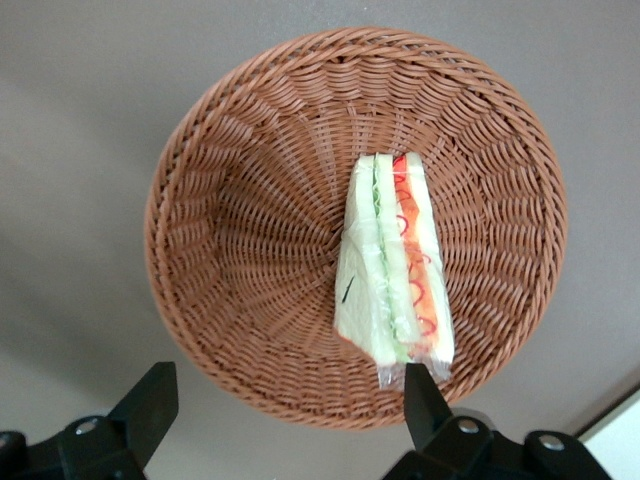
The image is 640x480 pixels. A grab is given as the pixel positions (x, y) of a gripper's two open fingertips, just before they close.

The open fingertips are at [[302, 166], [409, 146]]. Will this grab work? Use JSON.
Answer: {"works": false, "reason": "slips"}

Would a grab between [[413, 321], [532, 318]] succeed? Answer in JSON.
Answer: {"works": false, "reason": "finger_hits_object"}

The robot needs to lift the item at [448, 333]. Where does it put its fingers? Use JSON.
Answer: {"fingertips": [[331, 330], [475, 312]]}

